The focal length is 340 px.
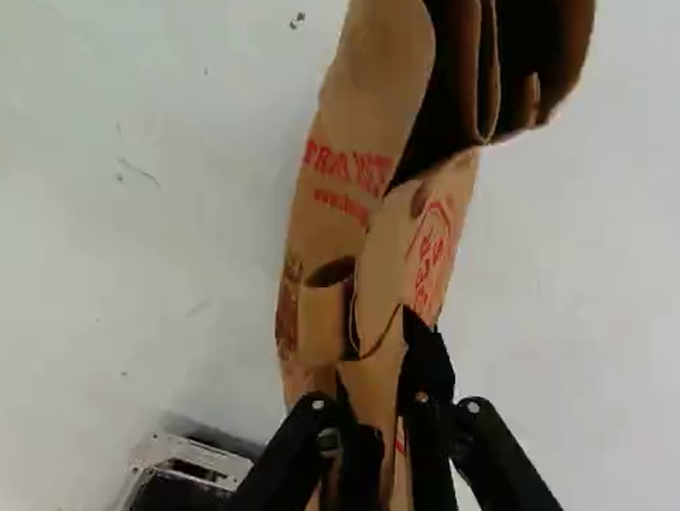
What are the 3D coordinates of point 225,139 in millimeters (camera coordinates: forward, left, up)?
(451, 139, 144)

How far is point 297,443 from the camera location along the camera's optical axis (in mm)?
111

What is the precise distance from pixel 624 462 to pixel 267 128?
3.300 feet

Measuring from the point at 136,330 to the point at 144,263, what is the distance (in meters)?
0.12

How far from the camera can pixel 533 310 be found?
1.704 ft

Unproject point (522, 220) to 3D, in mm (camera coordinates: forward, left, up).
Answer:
(460, -267, 52)

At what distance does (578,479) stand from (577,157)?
75.7 centimetres

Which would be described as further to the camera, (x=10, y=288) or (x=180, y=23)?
(x=10, y=288)

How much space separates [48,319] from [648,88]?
921 millimetres

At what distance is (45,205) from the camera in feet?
1.66

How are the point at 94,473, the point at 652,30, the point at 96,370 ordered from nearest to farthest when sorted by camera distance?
the point at 652,30 → the point at 96,370 → the point at 94,473

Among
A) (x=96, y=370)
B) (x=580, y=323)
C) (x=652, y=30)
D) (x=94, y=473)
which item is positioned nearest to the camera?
(x=652, y=30)

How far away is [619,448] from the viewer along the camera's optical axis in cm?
64.5

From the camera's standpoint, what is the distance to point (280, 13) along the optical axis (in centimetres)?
39.0

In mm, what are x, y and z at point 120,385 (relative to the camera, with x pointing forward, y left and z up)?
(634, 370, -224)

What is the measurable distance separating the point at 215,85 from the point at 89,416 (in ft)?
2.05

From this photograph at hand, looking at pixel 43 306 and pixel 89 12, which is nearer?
pixel 89 12

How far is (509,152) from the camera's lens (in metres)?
0.42

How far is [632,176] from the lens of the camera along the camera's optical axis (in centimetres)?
41.9

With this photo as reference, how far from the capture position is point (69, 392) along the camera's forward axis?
647 mm

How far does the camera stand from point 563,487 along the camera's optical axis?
2.322ft

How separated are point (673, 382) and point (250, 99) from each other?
90.0cm

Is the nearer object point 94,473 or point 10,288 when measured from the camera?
point 10,288
